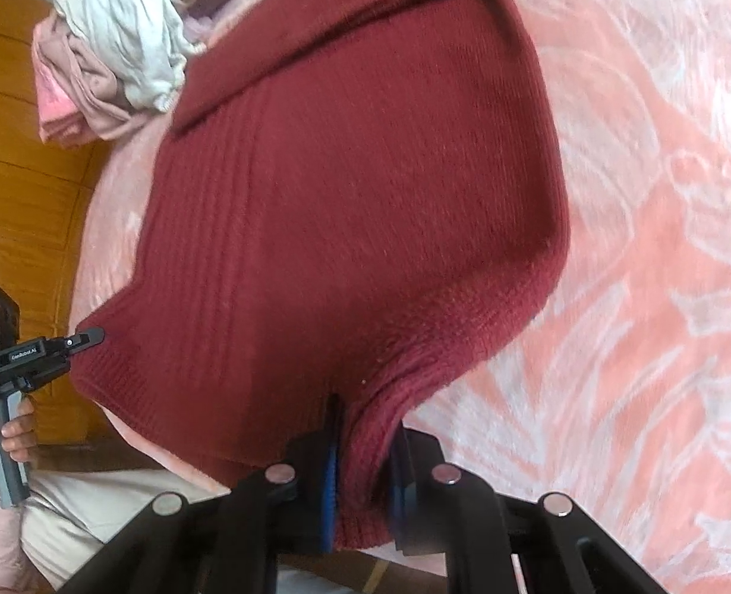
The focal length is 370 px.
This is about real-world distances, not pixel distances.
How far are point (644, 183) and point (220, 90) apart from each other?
42.2cm

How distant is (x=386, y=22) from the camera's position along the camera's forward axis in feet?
0.79

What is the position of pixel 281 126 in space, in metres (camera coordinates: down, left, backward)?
(-0.138, 0.066, -0.266)

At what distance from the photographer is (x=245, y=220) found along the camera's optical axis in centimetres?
25.9

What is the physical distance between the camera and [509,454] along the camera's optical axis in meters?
0.17

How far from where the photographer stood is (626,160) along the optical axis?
0.511 ft

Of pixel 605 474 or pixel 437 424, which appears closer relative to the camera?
pixel 605 474

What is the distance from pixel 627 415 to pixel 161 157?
548 millimetres

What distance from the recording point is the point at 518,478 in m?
0.16

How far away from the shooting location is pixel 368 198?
20.1 centimetres

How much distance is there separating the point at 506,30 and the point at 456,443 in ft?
0.81

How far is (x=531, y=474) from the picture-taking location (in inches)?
6.26

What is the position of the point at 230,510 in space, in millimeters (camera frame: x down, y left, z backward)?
(44, 28, -63)

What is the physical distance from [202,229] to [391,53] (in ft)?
0.69

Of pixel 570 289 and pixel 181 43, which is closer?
pixel 570 289

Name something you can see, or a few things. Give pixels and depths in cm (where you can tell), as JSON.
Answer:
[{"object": "sweater", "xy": [349, 194], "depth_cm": 21.0}, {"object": "blanket", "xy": [687, 194]}]

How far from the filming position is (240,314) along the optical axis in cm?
23.8

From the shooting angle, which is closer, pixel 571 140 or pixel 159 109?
pixel 571 140
